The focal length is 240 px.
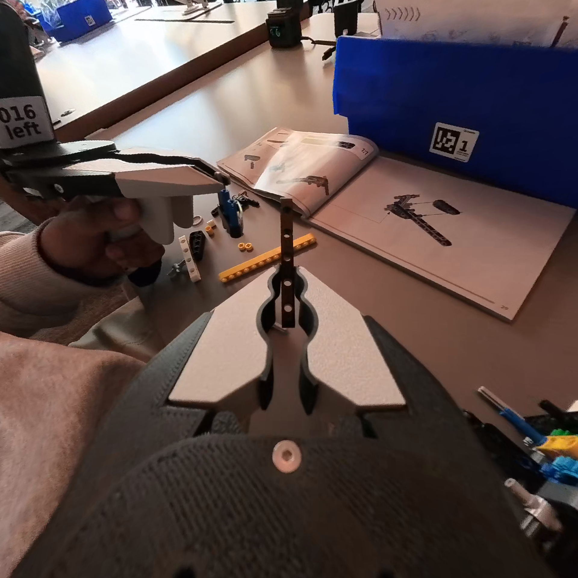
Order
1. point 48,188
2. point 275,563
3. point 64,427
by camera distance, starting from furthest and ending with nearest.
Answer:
point 48,188 > point 64,427 > point 275,563

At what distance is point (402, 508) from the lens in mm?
43

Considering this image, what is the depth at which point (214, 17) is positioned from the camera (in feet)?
2.616

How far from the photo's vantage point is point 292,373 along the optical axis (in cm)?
18.2

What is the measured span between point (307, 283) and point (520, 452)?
0.430ft

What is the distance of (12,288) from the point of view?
0.200m

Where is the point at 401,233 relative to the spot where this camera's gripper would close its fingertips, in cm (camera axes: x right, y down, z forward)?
(10.4, -3.7, 7.1)

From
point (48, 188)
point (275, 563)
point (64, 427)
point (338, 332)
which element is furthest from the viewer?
point (48, 188)

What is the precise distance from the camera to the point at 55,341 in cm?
111.1

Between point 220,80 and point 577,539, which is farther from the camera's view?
point 220,80

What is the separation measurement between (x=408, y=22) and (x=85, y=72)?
1.026 meters

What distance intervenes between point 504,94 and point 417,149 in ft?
0.283

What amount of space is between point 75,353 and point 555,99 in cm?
37.2

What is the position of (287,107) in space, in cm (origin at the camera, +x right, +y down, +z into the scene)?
(-0.3, -30.9, 41.2)

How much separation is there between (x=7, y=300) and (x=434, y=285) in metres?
0.353

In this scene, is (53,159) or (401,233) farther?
(401,233)

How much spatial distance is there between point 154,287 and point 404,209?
26.7 centimetres

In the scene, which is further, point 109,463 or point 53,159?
point 53,159

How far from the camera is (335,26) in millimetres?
518

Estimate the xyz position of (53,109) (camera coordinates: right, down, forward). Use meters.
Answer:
(-0.571, -0.437, 0.589)

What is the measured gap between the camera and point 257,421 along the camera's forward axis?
169 millimetres

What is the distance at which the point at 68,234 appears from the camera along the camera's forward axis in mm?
187

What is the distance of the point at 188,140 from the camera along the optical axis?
420 millimetres

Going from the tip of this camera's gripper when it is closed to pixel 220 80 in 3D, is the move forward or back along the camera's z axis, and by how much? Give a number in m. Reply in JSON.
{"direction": "forward", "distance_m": 0.395}

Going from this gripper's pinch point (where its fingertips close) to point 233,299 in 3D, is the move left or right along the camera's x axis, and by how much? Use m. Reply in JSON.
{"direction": "left", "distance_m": 0.024}

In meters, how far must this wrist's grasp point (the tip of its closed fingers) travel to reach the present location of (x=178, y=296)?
0.146

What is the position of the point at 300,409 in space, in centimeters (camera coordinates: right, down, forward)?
(0.8, 8.4, 16.8)
